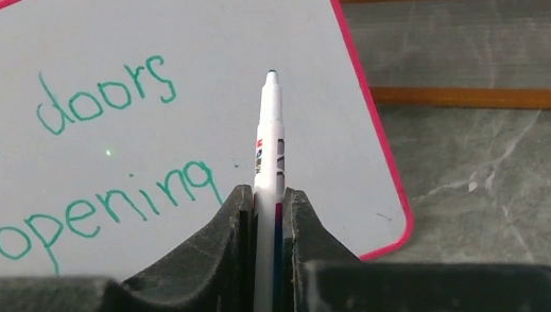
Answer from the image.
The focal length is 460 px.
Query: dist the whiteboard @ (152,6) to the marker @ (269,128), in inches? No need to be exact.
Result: around 8 in
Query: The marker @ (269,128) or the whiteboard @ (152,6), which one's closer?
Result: the marker
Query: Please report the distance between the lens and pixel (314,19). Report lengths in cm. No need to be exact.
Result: around 34 cm
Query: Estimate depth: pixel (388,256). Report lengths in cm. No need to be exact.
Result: around 42 cm
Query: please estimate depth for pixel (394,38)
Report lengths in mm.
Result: around 563 mm
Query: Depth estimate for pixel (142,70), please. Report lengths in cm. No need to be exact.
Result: around 35 cm
